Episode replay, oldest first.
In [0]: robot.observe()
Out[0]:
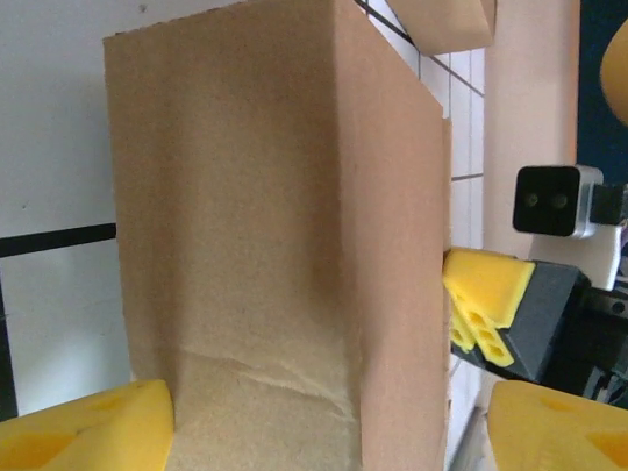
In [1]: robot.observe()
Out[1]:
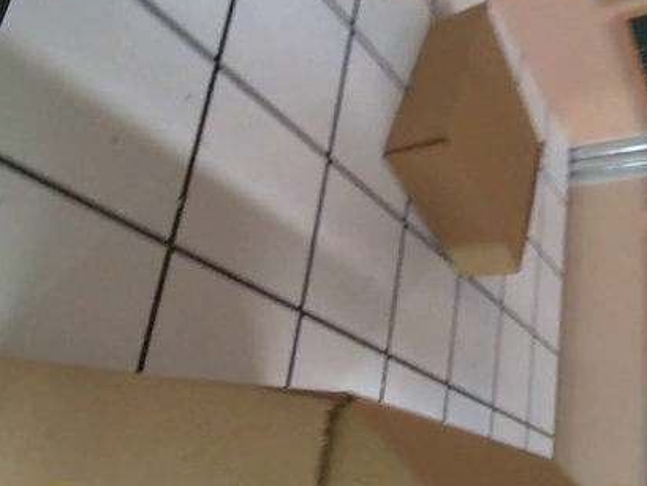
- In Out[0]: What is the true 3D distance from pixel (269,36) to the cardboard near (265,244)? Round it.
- 4 centimetres
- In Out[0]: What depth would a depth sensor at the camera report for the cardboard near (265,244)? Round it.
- 8 centimetres
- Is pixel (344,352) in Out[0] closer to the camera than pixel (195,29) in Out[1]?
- yes
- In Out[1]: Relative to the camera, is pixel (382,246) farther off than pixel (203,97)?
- yes
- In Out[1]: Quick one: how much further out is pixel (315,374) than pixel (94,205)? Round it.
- 11 centimetres
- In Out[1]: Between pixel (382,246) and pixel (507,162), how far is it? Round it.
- 14 centimetres
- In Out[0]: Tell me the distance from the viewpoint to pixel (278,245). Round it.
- 8 centimetres
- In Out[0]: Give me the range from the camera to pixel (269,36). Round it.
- 8 centimetres
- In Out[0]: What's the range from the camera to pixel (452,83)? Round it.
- 44 centimetres
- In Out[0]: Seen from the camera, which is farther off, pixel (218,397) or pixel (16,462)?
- pixel (218,397)
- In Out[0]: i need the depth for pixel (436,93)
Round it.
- 38 centimetres
